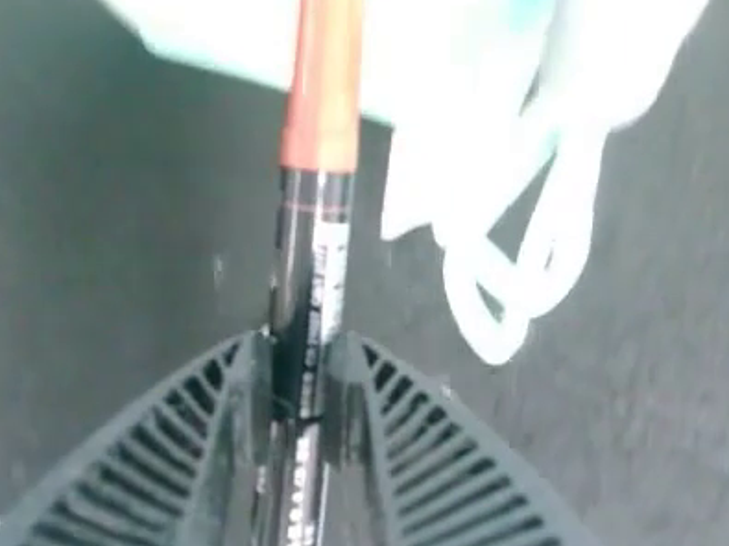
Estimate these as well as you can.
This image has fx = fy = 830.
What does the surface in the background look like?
It is a plain, dark grey surface.
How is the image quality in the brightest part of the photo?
Overexposed and blurry, with washed-out detail.
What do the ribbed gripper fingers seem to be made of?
They seem to be made of grey, flexible plastic or rubber.
What is the direct line distance between the pen located at [323, 113] and the spot at pixel [377, 388]? Tell me briefly.
Estimated: 4.6 centimetres.
Find the distance between the pen located at [323, 113] and the camera. Tell me briefly.
Estimated at 13.9 centimetres.
